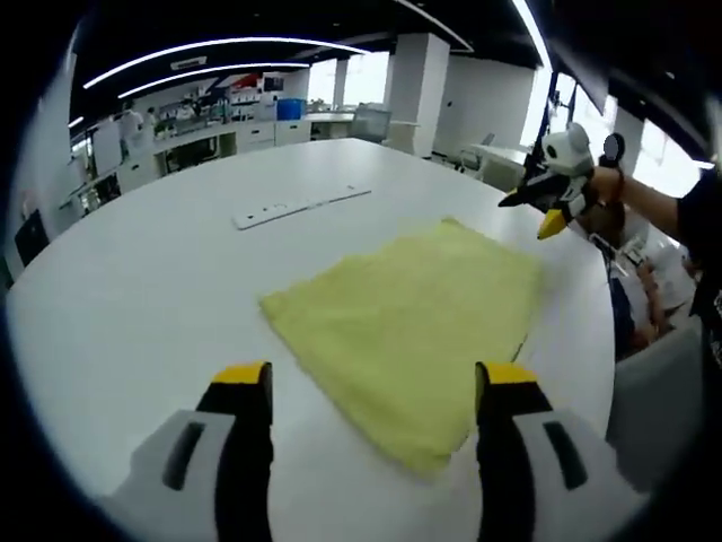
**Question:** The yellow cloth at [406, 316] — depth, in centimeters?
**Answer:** Depth: 24.2 centimetres.

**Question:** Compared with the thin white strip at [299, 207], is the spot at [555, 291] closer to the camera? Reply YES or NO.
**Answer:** YES

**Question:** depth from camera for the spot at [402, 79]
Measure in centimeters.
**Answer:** Close to 330.3 centimetres.

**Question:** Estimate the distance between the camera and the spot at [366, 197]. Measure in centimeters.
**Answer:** About 48.7 centimetres from the camera.

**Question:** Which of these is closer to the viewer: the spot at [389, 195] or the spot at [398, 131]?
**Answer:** Should be the spot at [389, 195].

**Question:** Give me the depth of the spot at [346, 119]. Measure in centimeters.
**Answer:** Maybe 247.3 centimetres.

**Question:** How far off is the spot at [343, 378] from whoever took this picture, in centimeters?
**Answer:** Around 18.0 centimetres.

